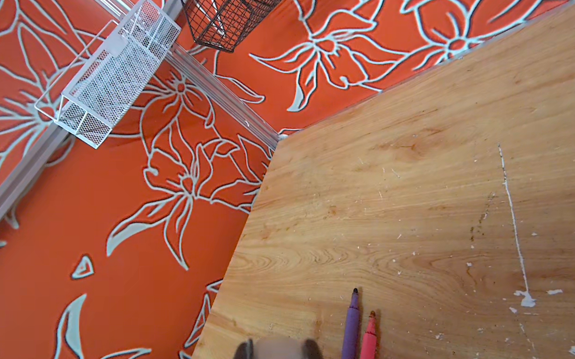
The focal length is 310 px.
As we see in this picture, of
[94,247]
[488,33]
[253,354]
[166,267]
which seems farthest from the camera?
[166,267]

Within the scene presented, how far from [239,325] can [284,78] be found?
0.501 m

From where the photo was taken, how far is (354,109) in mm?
668

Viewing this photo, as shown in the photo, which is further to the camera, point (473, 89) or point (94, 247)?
point (94, 247)

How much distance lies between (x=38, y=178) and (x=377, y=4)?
665mm

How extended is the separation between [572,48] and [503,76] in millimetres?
69

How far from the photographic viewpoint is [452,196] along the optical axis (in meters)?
0.390

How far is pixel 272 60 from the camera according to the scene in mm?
699

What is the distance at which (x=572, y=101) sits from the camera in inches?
13.53

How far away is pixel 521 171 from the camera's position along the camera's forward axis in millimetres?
344

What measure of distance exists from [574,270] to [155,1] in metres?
0.787

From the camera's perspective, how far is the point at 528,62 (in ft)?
1.347

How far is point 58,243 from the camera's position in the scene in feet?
1.839

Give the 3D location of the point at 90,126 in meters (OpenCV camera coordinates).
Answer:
(-0.351, -0.088, 0.545)

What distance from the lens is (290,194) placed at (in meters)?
0.679

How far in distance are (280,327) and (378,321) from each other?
0.566 feet

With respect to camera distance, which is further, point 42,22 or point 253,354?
point 42,22

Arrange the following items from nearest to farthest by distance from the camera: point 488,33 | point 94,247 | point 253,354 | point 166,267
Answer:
1. point 253,354
2. point 488,33
3. point 94,247
4. point 166,267

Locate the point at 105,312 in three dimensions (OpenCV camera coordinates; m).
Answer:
(-0.349, 0.238, 0.587)

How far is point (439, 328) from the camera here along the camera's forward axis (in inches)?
12.61

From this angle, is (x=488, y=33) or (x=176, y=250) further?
(x=176, y=250)

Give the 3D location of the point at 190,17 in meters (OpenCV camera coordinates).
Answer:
(-0.208, -0.326, 0.663)

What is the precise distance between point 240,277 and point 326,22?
0.498 metres
